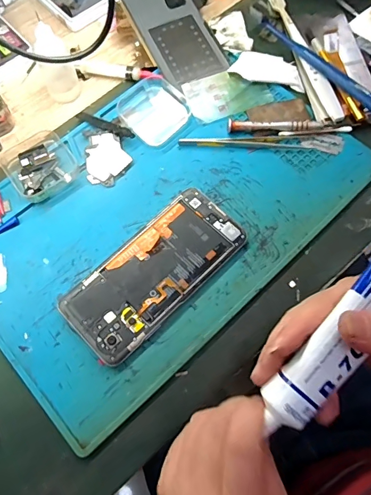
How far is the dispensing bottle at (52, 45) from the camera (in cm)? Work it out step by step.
Opposite edges: (36, 11), (68, 103)
Real size across the line of sight ≈ 9.9 cm
Size in the image = sqrt((68 - 36)^2 + (103 - 11)^2) = 97 px
Focal length ≈ 400 px
Distance = focal length * real size / size in the image = 400 * 9.9 / 97 = 40.8 cm
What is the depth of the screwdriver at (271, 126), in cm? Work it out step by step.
Opposite edges: (227, 125), (325, 125)
Real size across the line of sight ≈ 9.9 cm
Size in the image = 325 - 227 = 98 px
Distance = focal length * real size / size in the image = 400 * 9.9 / 98 = 40.4 cm
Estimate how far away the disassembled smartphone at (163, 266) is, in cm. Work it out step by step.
Opposite edges: (81, 338), (225, 214)
Real size across the line of sight ≈ 16.7 cm
Size in the image = sqrt((225 - 81)^2 + (338 - 214)^2) = 190 px
Distance = focal length * real size / size in the image = 400 * 16.7 / 190 = 35.2 cm
